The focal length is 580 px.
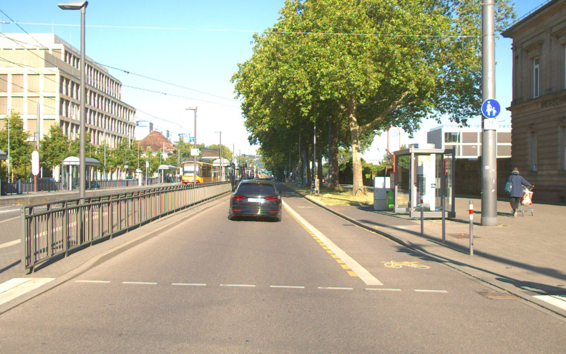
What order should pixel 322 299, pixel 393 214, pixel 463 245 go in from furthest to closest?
pixel 393 214 > pixel 463 245 > pixel 322 299

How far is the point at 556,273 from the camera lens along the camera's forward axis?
31.9 feet

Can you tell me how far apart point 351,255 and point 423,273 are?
2.18 metres

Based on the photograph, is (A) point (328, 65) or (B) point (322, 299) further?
(A) point (328, 65)

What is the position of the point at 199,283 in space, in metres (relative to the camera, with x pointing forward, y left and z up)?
(8.15, 1.18, -1.43)

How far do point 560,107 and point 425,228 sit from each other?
643 inches

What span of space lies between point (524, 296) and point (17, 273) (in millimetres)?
7303

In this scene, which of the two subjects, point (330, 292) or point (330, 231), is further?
point (330, 231)

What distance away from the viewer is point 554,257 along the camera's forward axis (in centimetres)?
1150

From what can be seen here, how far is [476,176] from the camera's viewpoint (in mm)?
40899

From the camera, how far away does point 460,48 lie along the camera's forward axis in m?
41.6

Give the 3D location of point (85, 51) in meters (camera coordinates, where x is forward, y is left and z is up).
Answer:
(11.29, 3.91, 2.37)

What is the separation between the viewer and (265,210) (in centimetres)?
1943

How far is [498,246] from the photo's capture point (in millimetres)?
13063

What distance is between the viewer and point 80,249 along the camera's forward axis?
35.5 feet

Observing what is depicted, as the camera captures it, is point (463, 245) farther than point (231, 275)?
Yes

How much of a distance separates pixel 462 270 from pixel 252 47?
3783 centimetres

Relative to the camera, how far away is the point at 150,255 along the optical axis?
10.8 meters

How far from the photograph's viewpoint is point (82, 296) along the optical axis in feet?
23.3

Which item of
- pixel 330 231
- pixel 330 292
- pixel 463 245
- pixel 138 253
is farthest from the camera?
pixel 330 231

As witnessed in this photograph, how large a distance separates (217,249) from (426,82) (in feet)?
88.4

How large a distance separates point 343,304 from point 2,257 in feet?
21.3

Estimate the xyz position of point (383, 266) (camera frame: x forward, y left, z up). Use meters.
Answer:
(10.30, -1.79, -1.52)
